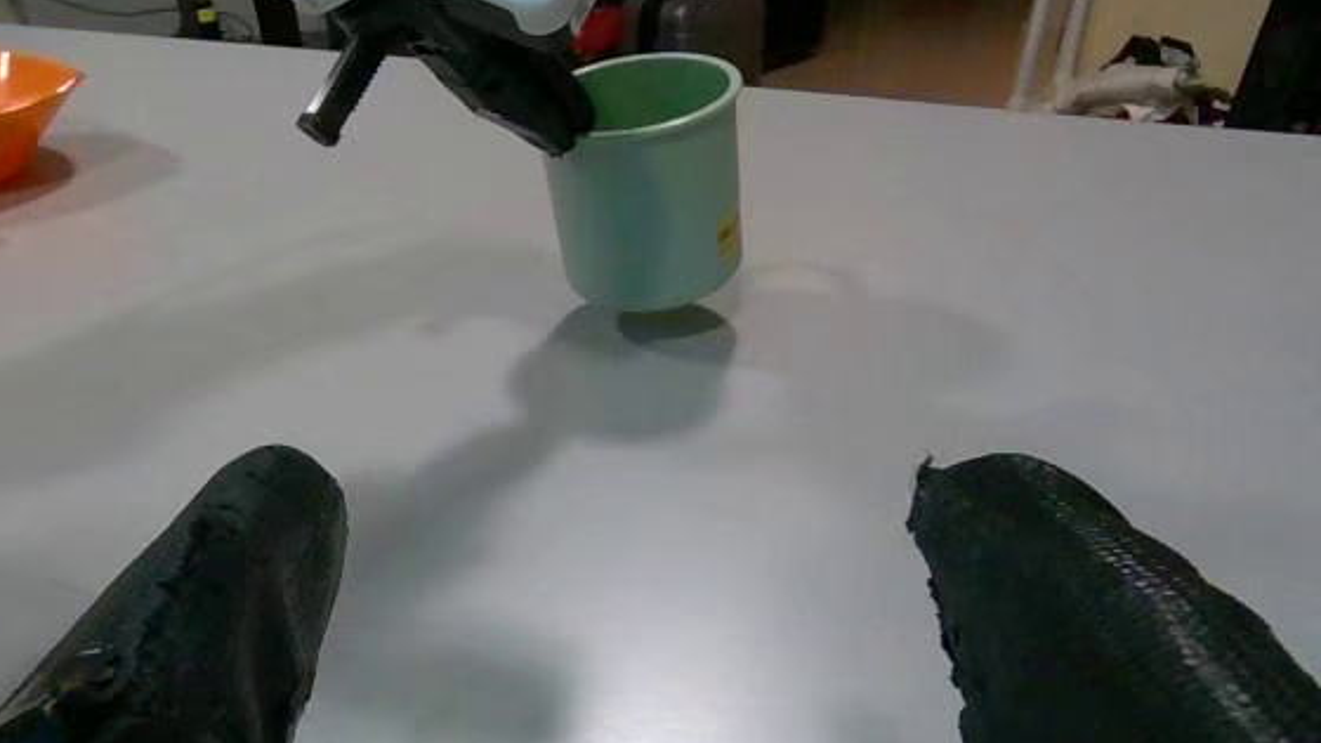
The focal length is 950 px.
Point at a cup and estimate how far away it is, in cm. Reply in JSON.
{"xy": [647, 185], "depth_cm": 35.2}
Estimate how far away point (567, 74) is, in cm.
32.1
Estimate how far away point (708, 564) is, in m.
0.292
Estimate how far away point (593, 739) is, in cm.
24.4
